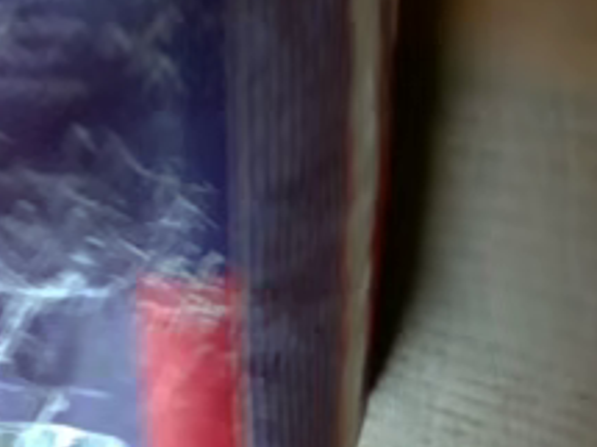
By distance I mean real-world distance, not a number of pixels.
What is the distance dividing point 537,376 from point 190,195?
0.078 m

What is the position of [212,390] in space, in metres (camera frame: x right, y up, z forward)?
(-0.011, -0.021, 0.115)

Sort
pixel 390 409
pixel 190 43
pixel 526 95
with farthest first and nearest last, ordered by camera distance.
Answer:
pixel 390 409, pixel 526 95, pixel 190 43

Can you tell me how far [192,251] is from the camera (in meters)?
0.107

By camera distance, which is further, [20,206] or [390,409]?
[390,409]

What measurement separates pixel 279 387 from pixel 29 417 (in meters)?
0.034

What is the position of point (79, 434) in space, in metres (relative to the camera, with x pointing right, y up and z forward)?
(-0.030, -0.028, 0.120)

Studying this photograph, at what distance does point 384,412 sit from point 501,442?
2.0 cm

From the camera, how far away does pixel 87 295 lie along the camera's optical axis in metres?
0.111

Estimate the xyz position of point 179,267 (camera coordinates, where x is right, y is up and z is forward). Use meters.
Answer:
(-0.015, -0.005, 0.108)

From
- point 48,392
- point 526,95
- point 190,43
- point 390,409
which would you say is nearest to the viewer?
point 190,43

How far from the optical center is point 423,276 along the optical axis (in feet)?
0.516

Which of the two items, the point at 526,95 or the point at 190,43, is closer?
the point at 190,43

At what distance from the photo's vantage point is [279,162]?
0.106 meters

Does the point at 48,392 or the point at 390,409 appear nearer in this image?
the point at 48,392

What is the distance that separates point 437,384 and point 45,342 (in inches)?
2.97

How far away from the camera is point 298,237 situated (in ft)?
0.364

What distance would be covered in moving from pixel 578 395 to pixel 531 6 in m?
0.063

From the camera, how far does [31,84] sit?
101 millimetres

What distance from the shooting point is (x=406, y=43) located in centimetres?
14.3

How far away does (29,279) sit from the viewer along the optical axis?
11.0 cm

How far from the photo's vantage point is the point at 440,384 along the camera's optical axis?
0.164 m

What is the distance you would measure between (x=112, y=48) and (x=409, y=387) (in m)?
0.092
